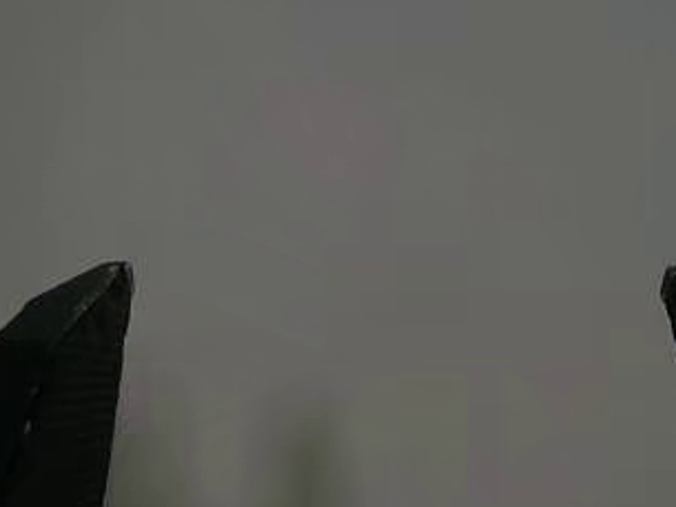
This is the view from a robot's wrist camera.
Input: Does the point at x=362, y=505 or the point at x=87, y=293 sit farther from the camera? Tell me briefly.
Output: the point at x=362, y=505
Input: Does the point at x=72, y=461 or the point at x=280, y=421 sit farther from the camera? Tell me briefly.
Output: the point at x=280, y=421
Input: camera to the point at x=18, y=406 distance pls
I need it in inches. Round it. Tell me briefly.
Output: Roughly 3 in.
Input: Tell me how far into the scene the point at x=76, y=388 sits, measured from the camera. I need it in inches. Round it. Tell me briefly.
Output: 4 in, roughly.
